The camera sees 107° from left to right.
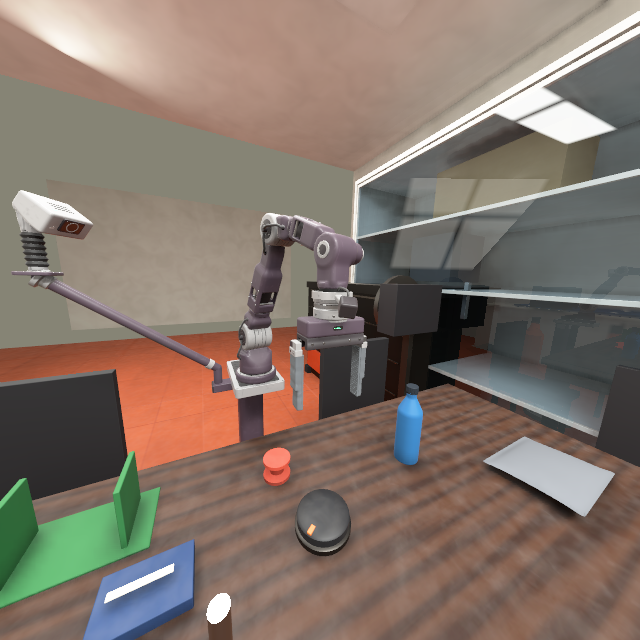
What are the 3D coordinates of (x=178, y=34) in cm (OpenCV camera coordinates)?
(-110.4, -222.8, 181.5)

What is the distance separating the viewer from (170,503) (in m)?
0.517

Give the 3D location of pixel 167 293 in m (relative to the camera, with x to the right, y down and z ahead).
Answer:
(-3.934, -0.684, 6.000)

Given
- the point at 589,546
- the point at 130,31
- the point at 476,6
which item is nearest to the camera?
the point at 589,546

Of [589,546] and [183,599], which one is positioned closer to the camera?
[183,599]

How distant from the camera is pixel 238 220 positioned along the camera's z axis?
6460 millimetres

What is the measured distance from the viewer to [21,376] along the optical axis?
114.88 inches

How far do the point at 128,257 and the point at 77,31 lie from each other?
4.634 meters

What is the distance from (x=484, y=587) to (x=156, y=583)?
0.534 metres

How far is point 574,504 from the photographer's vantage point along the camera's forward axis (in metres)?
0.502

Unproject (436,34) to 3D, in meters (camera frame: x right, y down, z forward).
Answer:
(0.886, -2.170, 1.768)

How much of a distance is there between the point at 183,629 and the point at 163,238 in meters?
7.015

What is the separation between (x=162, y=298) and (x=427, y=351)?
6.460 meters

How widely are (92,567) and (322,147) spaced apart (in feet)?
13.608

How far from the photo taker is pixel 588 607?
36.7 centimetres

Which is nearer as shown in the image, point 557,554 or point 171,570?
point 171,570

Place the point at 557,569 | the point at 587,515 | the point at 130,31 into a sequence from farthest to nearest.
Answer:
the point at 130,31, the point at 587,515, the point at 557,569

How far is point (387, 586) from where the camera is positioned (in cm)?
38.7

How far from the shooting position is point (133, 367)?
3284 mm

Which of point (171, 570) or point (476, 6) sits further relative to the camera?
point (476, 6)

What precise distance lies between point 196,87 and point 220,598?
11.582ft

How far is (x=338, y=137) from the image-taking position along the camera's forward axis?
10.136ft

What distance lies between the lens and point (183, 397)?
2.515 metres
